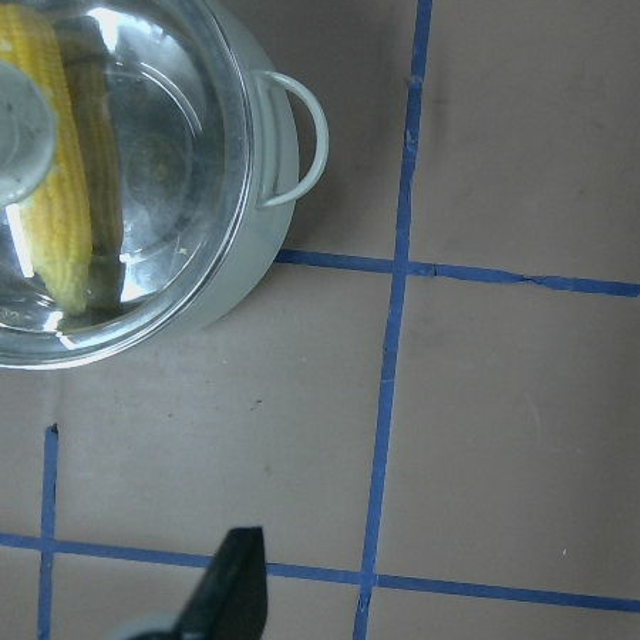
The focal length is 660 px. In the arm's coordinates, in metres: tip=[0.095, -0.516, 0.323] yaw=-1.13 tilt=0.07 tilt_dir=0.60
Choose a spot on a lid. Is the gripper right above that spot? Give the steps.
Lid: pixel (104, 121)
Going straight down, the gripper lands at: (436, 360)
Offset right in the picture ≈ -0.208 m
Offset up in the picture ≈ 0.164 m
Picture right, in the arm's axes = (cos(yaw), sin(yaw)) = (cos(-1.13), sin(-1.13)) = (0.427, -0.904)
Picture up, in the arm's axes = (-sin(yaw), cos(yaw)) = (0.904, 0.427)
Move = offset right · picture right + offset up · picture up = -0.208 · (0.427, -0.904) + 0.164 · (0.904, 0.427) = (0.059, 0.258) m
New position = tip + move = (0.095, -0.516) + (0.059, 0.258) = (0.154, -0.258) m
Distance to move = √(0.059² + 0.258²) = 0.265 m
Lined up (within 0.02 m)? 0.265 ≥ 0.02, so no
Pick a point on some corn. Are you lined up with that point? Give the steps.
Corn: pixel (13, 34)
Going straight down, the gripper lands at: (436, 360)
Offset right in the picture ≈ -0.239 m
Offset up in the picture ≈ 0.204 m
Picture right, in the arm's axes = (cos(yaw), sin(yaw)) = (cos(-1.13), sin(-1.13)) = (0.427, -0.904)
Picture up, in the arm's axes = (-sin(yaw), cos(yaw)) = (0.904, 0.427)
Move = offset right · picture right + offset up · picture up = -0.239 · (0.427, -0.904) + 0.204 · (0.904, 0.427) = (0.082, 0.303) m
New position = tip + move = (0.095, -0.516) + (0.082, 0.303) = (0.177, -0.213) m
Distance to move = √(0.082² + 0.303²) = 0.314 m
Lined up (within 0.02 m)? 0.314 ≥ 0.02, so no
